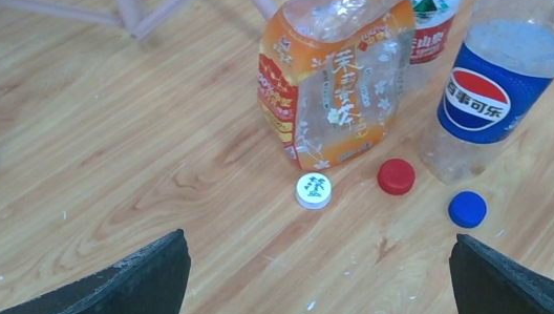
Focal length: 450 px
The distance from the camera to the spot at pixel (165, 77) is 0.470 meters.
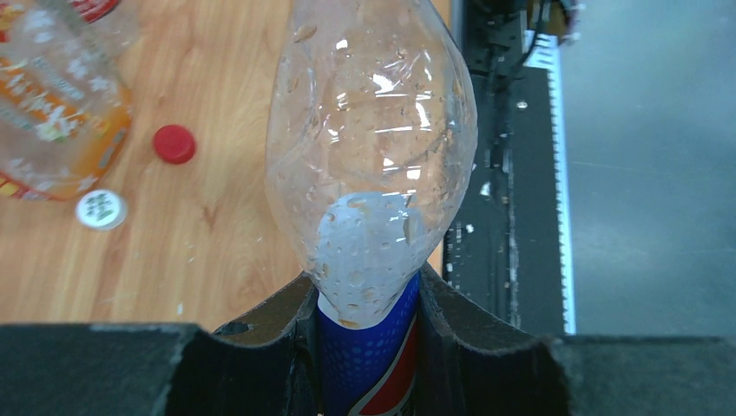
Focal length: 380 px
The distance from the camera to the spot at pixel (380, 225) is 0.071 meters.
